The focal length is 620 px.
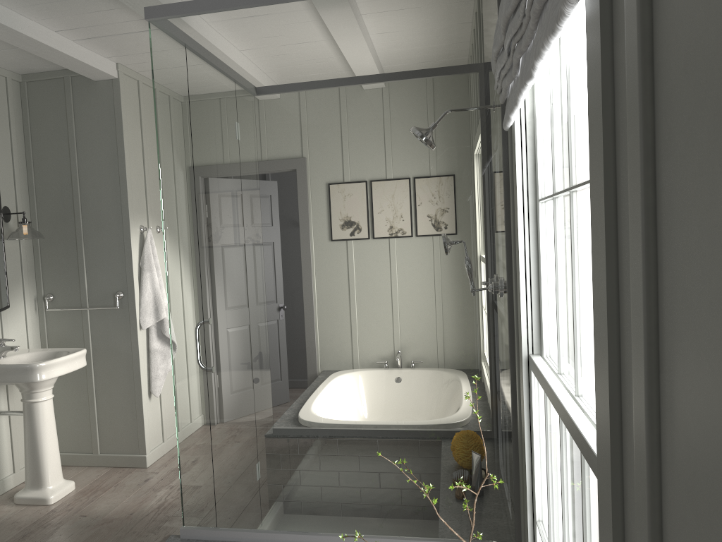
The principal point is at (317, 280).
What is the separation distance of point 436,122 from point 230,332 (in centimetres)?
100

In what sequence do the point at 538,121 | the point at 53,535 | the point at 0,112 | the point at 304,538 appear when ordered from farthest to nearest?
the point at 0,112 → the point at 53,535 → the point at 304,538 → the point at 538,121

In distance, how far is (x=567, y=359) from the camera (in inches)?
54.0

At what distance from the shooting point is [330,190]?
2.09 meters

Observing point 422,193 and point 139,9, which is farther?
point 139,9

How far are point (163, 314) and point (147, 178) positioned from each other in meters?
1.00

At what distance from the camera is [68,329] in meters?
4.43

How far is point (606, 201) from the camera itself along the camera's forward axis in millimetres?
753

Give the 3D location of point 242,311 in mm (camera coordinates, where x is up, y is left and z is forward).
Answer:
(-108, 264, 2186)

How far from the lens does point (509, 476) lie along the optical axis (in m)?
2.04

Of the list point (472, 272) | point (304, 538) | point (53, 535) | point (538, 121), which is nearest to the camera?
point (538, 121)

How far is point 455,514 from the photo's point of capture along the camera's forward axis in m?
2.08

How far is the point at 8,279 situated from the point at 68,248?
1.44 ft

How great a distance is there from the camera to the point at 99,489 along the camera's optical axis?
158 inches

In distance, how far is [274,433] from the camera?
2.19 meters

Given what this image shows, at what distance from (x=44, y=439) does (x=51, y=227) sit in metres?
1.47

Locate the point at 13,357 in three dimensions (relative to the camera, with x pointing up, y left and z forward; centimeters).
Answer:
(-49, 194, 398)

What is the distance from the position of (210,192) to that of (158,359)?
2.56 metres

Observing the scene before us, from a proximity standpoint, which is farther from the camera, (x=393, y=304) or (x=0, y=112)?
(x=0, y=112)

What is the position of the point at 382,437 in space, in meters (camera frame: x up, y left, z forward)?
(-0.53, -0.22, 2.11)

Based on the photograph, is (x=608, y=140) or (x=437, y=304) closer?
(x=608, y=140)

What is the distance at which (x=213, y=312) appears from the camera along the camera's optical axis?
2.21 metres

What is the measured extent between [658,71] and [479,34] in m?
1.50
